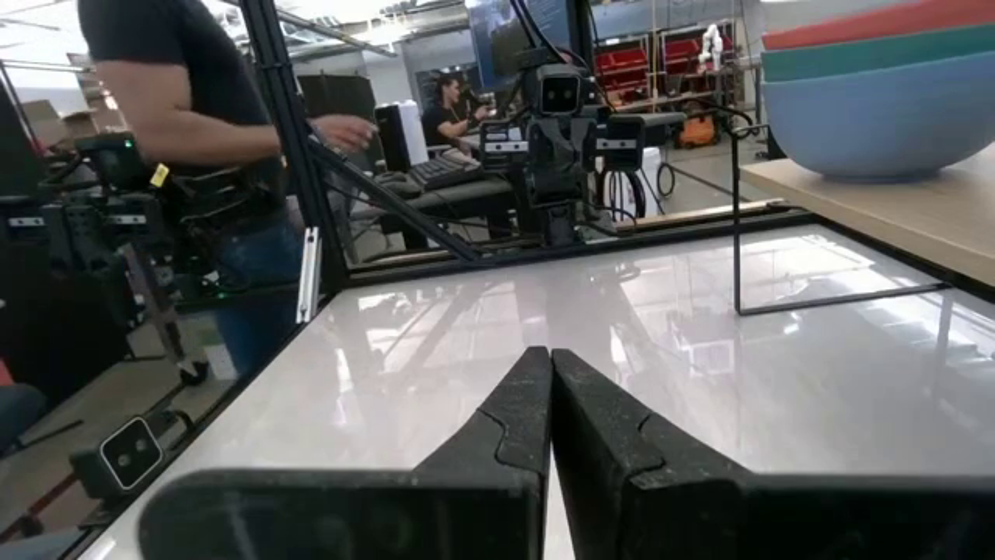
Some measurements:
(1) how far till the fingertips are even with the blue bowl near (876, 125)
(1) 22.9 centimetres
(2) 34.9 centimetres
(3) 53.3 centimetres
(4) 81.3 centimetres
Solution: (1) 22.9 centimetres
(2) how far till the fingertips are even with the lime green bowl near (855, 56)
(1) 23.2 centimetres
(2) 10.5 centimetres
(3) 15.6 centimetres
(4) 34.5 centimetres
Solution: (1) 23.2 centimetres
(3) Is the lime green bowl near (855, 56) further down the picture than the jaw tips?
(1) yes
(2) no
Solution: (2) no
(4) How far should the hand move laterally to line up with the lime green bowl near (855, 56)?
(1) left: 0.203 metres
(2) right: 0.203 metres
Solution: (2) right: 0.203 metres
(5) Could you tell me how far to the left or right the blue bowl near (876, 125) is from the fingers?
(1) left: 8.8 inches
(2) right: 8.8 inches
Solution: (2) right: 8.8 inches
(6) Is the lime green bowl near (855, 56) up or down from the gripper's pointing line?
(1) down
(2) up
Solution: (2) up
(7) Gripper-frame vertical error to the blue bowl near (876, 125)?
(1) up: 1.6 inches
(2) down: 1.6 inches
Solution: (1) up: 1.6 inches
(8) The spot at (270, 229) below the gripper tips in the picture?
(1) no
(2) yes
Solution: (1) no
